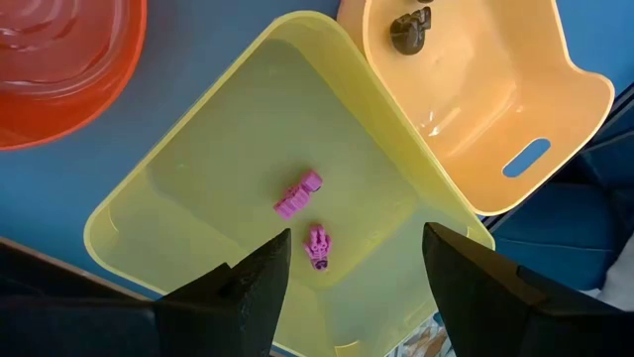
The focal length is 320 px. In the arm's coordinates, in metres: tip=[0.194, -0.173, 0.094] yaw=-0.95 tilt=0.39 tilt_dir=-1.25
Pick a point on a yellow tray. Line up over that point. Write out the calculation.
Yellow tray: at (298, 113)
Going straight down, the gripper lands at: (277, 145)
Error right in the image ≈ 0.014 m
Error up in the image ≈ 0.018 m
Image right, in the arm's axes = (cos(yaw), sin(yaw)) = (cos(-0.95), sin(-0.95)) = (0.582, -0.813)
Image up, in the arm's axes = (-sin(yaw), cos(yaw)) = (0.813, 0.582)
Move = error right · image right + error up · image up = 0.014 · (0.582, -0.813) + 0.018 · (0.813, 0.582) = (0.023, -0.001) m
New position = tip + move = (0.194, -0.173) + (0.023, -0.001) = (0.217, -0.174) m
Distance to move = √(0.023² + (-0.001)²) = 0.023 m
Lined up to begin with (within 0.02 m)? 0.023 ≥ 0.02, so no
